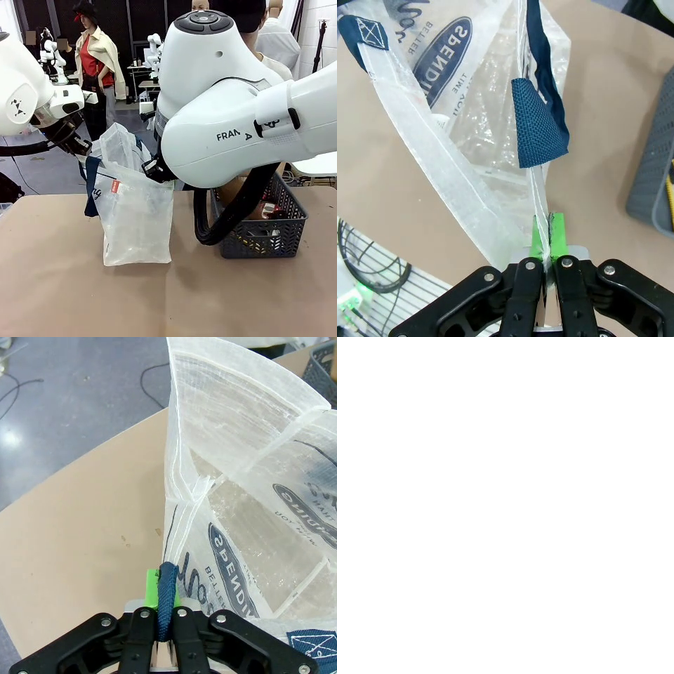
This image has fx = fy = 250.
[INFO] the spot at (662,33) range from camera (m): 0.373
[INFO] distance the spot at (662,33) to the basket at (657,176) (m): 0.308
[INFO] farthest of the basket at (657,176) and the spot at (580,48): spot at (580,48)
